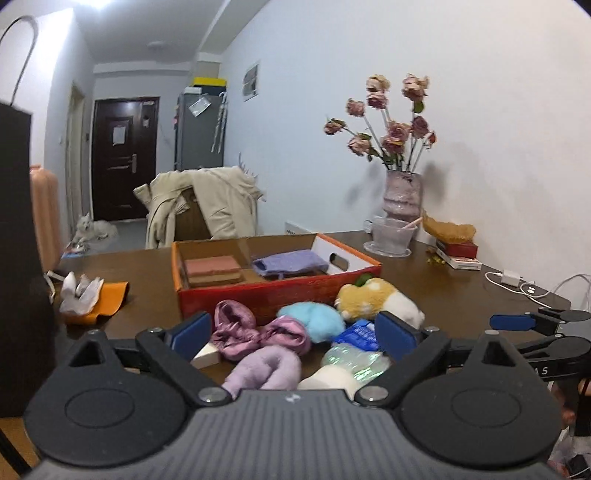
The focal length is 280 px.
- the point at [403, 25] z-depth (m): 0.78
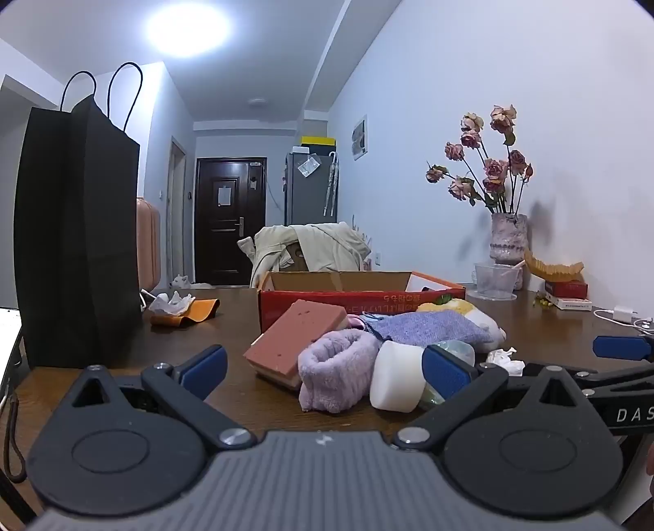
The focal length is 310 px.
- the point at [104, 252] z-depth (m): 0.31
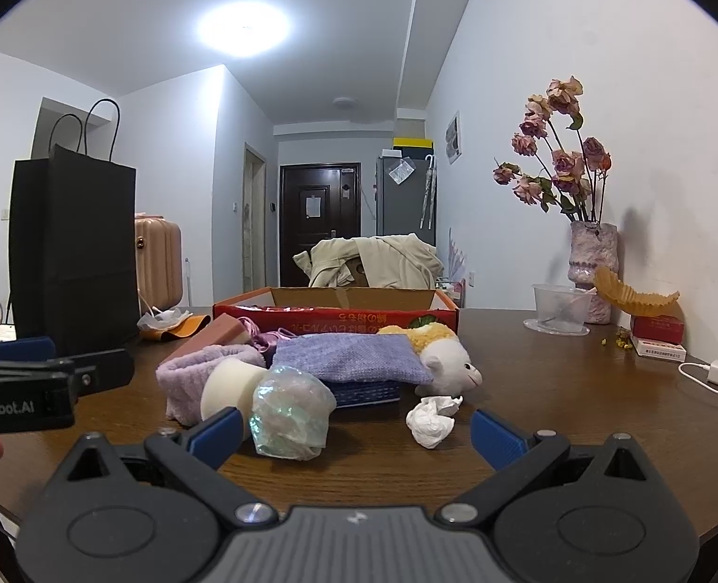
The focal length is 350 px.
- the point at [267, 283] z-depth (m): 4.47
